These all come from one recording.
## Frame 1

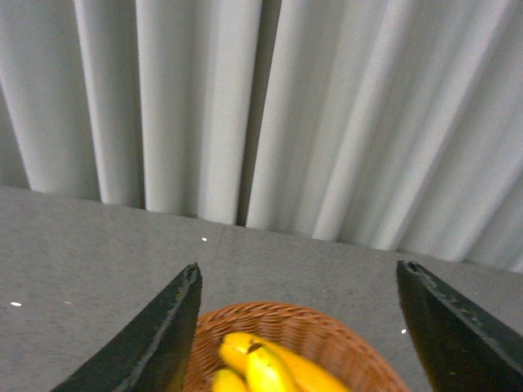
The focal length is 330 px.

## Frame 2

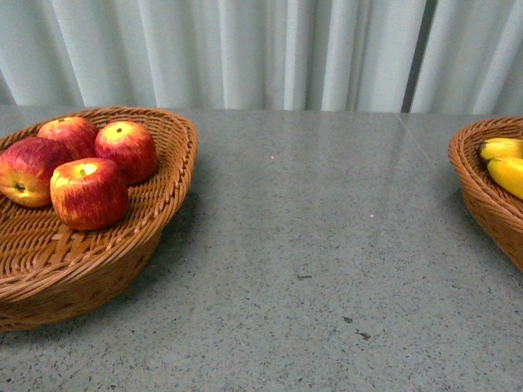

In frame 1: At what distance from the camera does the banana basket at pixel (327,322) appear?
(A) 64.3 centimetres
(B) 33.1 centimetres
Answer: (B)
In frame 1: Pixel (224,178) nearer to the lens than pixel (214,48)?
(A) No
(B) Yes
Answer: (A)
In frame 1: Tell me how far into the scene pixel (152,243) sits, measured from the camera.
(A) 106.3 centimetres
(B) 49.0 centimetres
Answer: (B)
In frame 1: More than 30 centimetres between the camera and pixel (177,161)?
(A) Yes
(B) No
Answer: (A)
